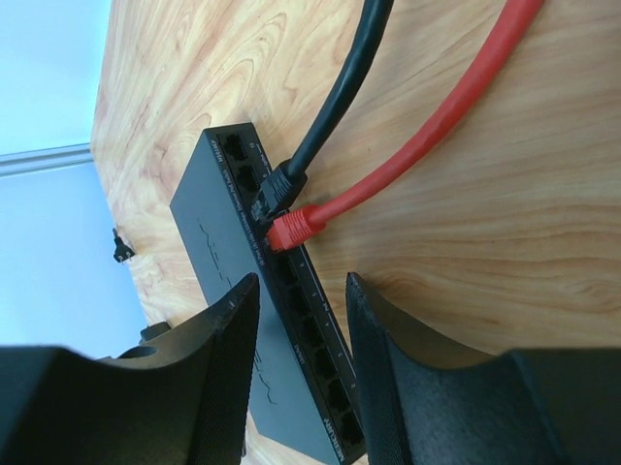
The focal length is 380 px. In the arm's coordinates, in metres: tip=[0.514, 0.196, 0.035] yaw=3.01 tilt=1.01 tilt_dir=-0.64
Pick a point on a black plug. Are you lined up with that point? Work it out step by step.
Black plug: at (278, 191)
Spot straight below the gripper: (337, 268)
Error right in the image ≈ -0.014 m
Error up in the image ≈ 0.035 m
Image right, in the arm's axes = (cos(yaw), sin(yaw)) = (cos(3.01), sin(3.01)) = (-0.991, 0.131)
Image up, in the arm's axes = (-sin(yaw), cos(yaw)) = (-0.131, -0.991)
Move = error right × image right + error up × image up = -0.014 × (-0.991, 0.131) + 0.035 × (-0.131, -0.991) = (0.009, -0.037) m
New position = tip + move = (0.514, 0.196) + (0.009, -0.037) = (0.523, 0.159) m
Distance to move = √(0.009² + (-0.037)²) = 0.038 m
Lined up (within 0.02 m)? 0.038 ≥ 0.02, so no
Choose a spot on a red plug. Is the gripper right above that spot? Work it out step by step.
Red plug: at (292, 228)
Spot straight below the gripper: (337, 268)
Error right in the image ≈ -0.009 m
Error up in the image ≈ 0.020 m
Image right, in the arm's axes = (cos(yaw), sin(yaw)) = (cos(3.01), sin(3.01)) = (-0.991, 0.131)
Image up, in the arm's axes = (-sin(yaw), cos(yaw)) = (-0.131, -0.991)
Move = error right × image right + error up × image up = -0.009 × (-0.991, 0.131) + 0.020 × (-0.131, -0.991) = (0.006, -0.021) m
New position = tip + move = (0.514, 0.196) + (0.006, -0.021) = (0.520, 0.175) m
Distance to move = √(0.006² + (-0.021)²) = 0.022 m
Lined up (within 0.02 m)? 0.022 ≥ 0.02, so no
